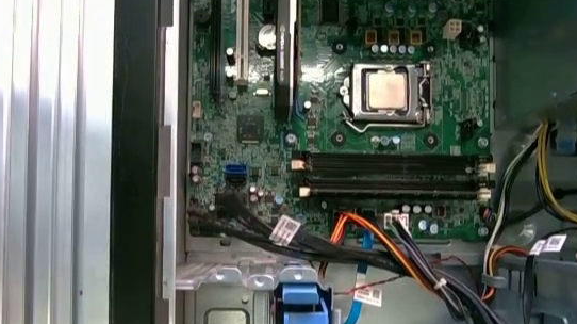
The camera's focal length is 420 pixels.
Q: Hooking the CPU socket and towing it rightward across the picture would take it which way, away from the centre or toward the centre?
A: away from the centre
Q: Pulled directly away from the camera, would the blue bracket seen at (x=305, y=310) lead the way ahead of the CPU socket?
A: no
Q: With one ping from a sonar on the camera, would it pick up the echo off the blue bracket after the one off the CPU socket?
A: no
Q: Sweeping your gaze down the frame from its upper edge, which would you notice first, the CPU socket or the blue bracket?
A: the CPU socket
